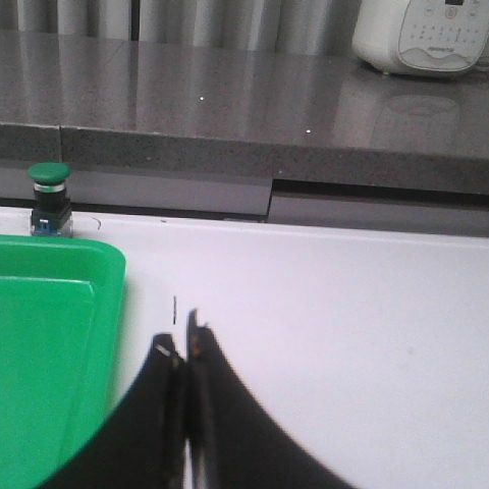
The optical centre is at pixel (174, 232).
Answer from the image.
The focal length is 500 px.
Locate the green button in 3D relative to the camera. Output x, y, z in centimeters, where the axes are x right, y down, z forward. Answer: (-11.3, -5.4, 45.3)
